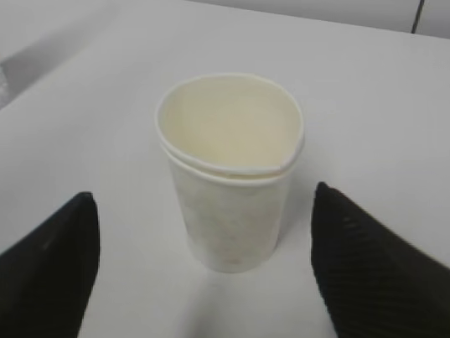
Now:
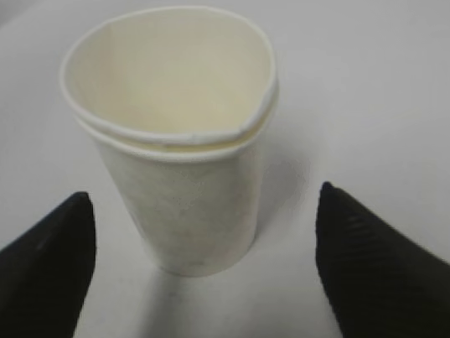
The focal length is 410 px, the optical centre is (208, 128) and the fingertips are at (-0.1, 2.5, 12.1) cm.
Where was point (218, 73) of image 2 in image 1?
[255, 122]
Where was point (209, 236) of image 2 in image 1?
[246, 240]
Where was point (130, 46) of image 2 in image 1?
[194, 100]
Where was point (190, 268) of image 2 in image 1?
[228, 266]
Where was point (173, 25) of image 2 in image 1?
[224, 86]
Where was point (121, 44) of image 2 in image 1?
[188, 98]
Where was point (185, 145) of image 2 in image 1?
[243, 175]
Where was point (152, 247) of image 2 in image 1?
[203, 247]
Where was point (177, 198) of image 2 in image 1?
[230, 211]
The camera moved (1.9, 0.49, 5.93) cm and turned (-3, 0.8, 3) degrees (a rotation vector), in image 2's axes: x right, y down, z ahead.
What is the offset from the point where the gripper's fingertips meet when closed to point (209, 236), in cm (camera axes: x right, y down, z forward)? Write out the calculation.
In image 1: (246, 240)
Lens distortion: small
Corrected for the turn = (246, 240) rotated by (3, -0.8, -3) degrees = (245, 215)
Disparity in x = 245 - 209 = 36 px
Pixels from centre = 245 - 208 = 37 px
Depth = (focal length * move right - pixels from centre * move ahead) / disparity = (410 * 1.9 - 37 * 5.93) / 36 = (779 - 219.41) / 36 = 559.59 / 36 = 15.5 cm
Right of the camera = (x - centre x) * depth / focal length = (209 - 208) * 15.5 / 410 = 0.0 cm
Down from the camera = (y - centre y) * depth / focal length = (236 - 128) * 15.5 / 410 = 4.1 cm
Offset = (right, down, depth) - fingertips = (0.0, 4.1, 15.5) - (-0.1, 2.5, 12.1) = (0.1, 1.6, 3.4) cm
If I closed now, would that point be between the fingertips? no
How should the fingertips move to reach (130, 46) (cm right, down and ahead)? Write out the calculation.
In image 1: (194, 100)
Lens distortion: small
Corrected for the turn = (194, 100) rotated by (3, -0.8, -3) degrees = (186, 79)
Disparity in x = 186 - 130 = 56 px
Pixels from centre = 186 - 208 = -22 px
Depth = (focal length * move right - pixels from centre * move ahead) / disparity = (410 * 1.9 - (-22) * 5.93) / 56 = (779 - (-130.46)) / 56 = 909.46 / 56 = 16.2 cm
Right of the camera = (x - centre x) * depth / focal length = (130 - 208) * 16.2 / 410 = -3.1 cm
Down from the camera = (y - centre y) * depth / focal length = (46 - 128) * 16.2 / 410 = -3.2 cm
Offset = (right, down, depth) - fingertips = (-3.1, -3.2, 16.2) - (-0.1, 2.5, 12.1) = (-3.0, -5.7, 4.1) cm
If I closed now, would that point be between the fingertips? no
